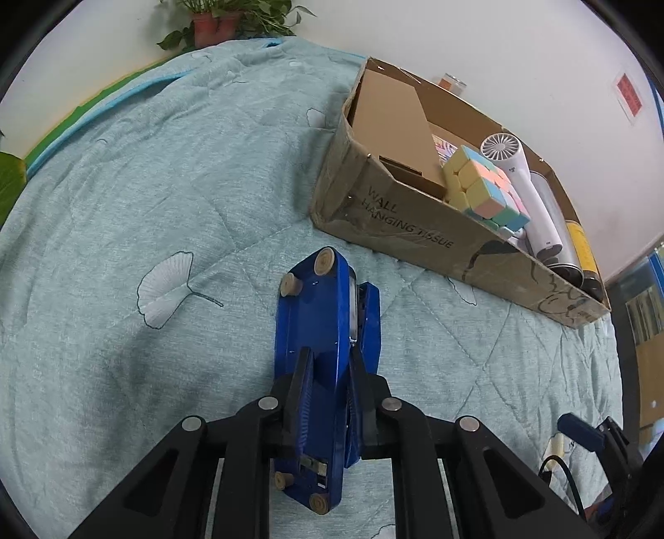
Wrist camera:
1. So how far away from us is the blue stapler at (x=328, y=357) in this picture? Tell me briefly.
The depth of the blue stapler at (x=328, y=357) is 11.1 cm.
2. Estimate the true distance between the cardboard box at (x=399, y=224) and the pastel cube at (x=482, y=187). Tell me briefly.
The distance from the cardboard box at (x=399, y=224) to the pastel cube at (x=482, y=187) is 6.5 cm.
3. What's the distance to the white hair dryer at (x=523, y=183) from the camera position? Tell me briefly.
The camera is separated from the white hair dryer at (x=523, y=183) by 23.0 cm.
